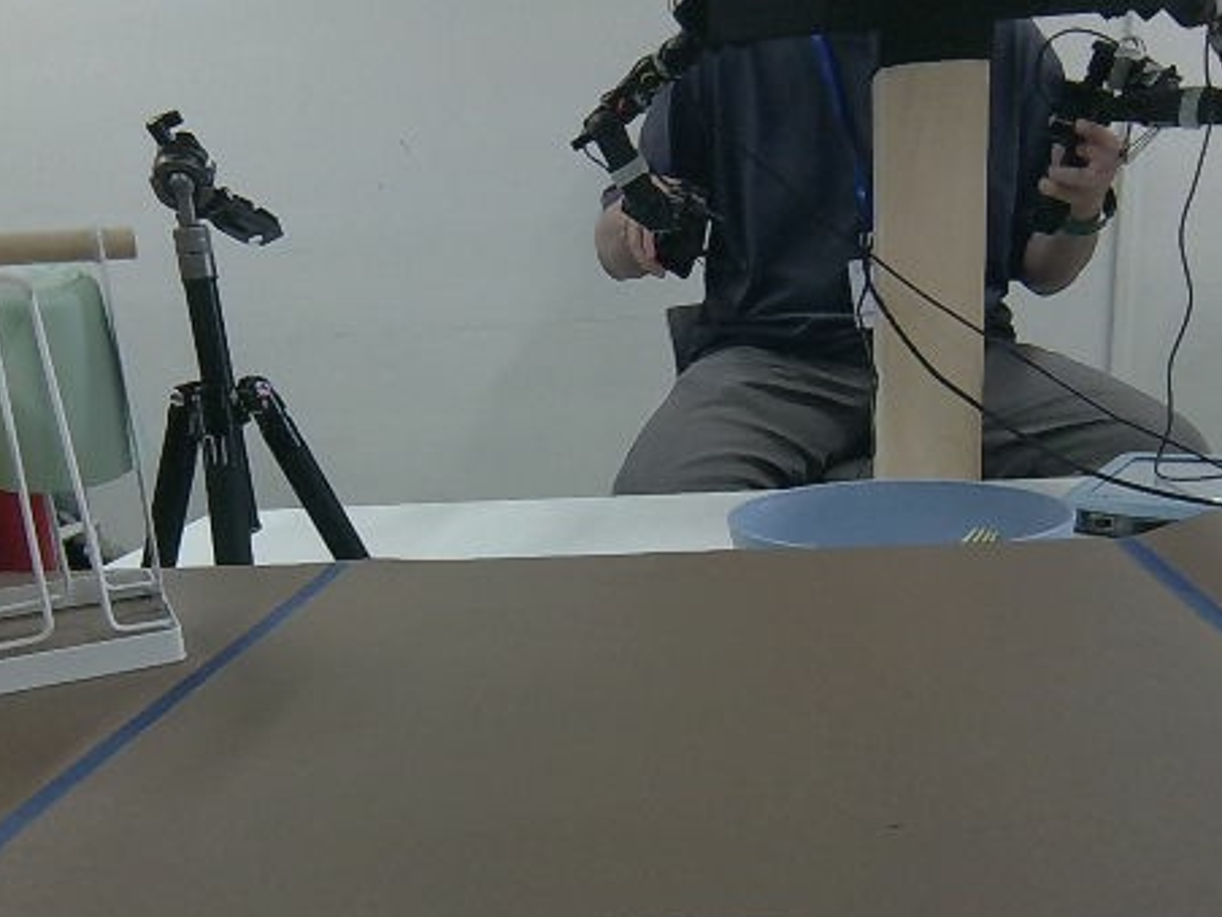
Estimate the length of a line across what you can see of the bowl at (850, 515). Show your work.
True size: about 19.7 cm
Edge pixels: (728, 520), (1065, 504)
Size in pixels = sqrt((1065 - 728)^2 + (520 - 504)^2) = 337 px
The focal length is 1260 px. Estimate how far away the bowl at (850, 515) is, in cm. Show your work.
Depth = focal length * true size / size in pixels = 1260 * 19.7 / 337 = 73.7 cm
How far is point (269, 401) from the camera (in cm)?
82.8
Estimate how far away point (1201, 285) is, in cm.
233.6
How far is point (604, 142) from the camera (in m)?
1.30
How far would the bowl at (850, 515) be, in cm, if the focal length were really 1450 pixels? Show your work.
Depth = focal length * true size / size in pixels = 1450 * 19.7 / 337 = 84.8 cm
